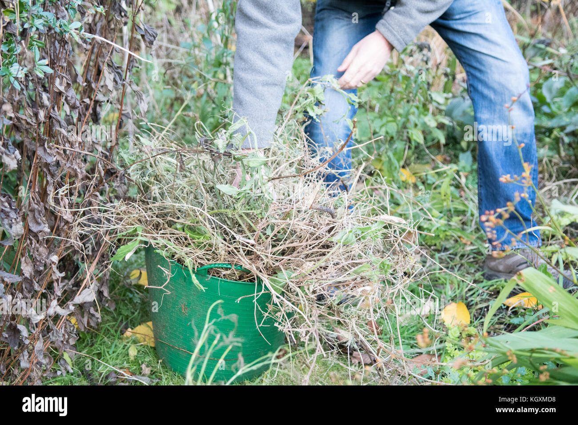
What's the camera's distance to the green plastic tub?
Around 1.69 m.
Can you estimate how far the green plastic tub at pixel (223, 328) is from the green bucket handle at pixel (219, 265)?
Around 0.16 m.
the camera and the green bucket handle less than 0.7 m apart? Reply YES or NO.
NO.
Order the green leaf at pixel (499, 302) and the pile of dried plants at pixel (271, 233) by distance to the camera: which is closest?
The green leaf.
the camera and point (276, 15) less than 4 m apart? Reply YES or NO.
YES.
